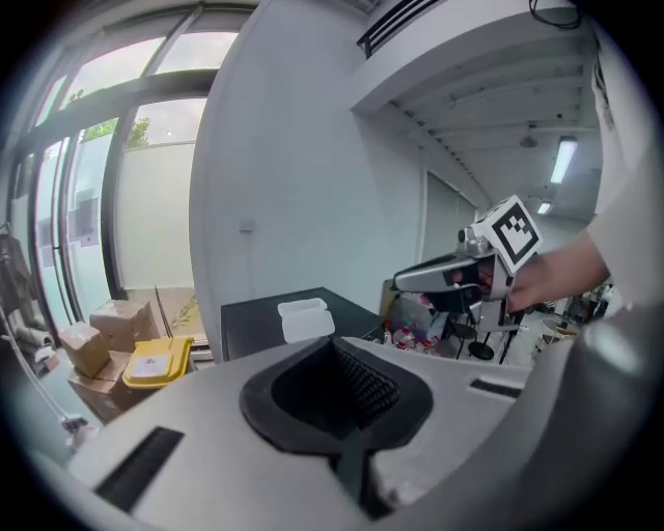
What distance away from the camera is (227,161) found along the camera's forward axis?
0.95m

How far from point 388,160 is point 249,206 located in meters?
2.02

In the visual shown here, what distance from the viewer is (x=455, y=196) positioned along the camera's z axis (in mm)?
3985

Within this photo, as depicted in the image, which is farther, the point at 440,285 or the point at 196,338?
the point at 196,338

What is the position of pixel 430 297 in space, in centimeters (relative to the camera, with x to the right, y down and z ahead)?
(14.7, 5.3, 21.0)

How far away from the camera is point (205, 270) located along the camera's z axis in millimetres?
1008

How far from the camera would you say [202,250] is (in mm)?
978

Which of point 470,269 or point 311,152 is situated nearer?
point 470,269

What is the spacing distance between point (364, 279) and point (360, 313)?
1.40 m

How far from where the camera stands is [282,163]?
1.21 m

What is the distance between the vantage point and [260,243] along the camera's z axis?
1240 mm

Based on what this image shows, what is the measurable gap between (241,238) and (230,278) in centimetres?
33.8

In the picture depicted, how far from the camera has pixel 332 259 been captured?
1.72 meters

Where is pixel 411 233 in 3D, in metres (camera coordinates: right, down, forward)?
(1.436, -0.508, 2.639)

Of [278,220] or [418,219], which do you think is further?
[418,219]

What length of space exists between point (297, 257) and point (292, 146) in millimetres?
1044

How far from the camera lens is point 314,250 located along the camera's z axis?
5.144 ft

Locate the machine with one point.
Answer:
(259, 322)
